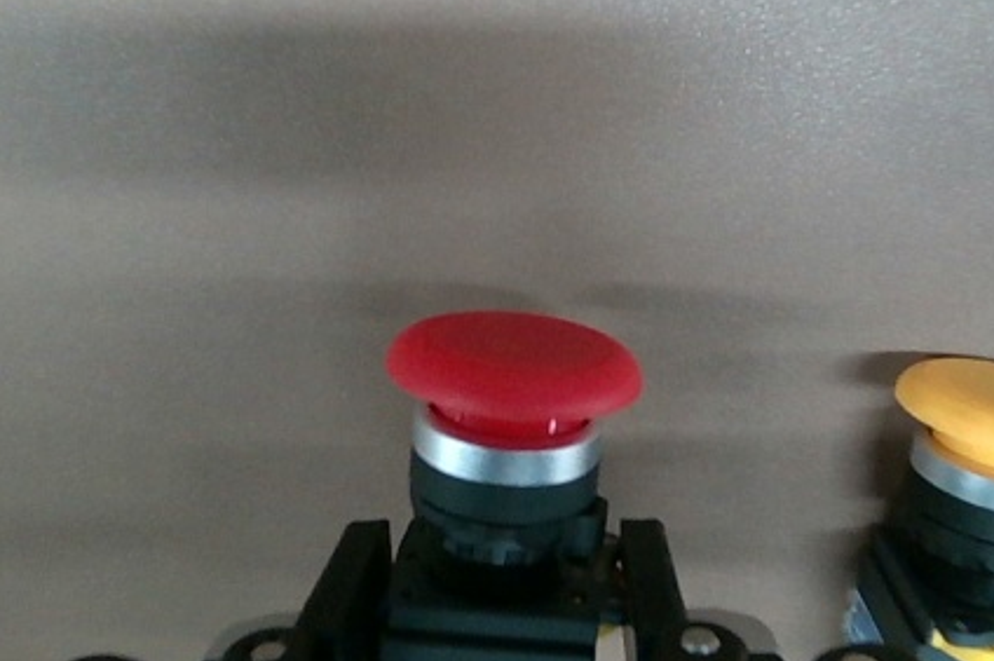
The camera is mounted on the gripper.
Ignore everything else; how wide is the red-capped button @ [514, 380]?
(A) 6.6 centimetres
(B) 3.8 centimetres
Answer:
(B) 3.8 centimetres
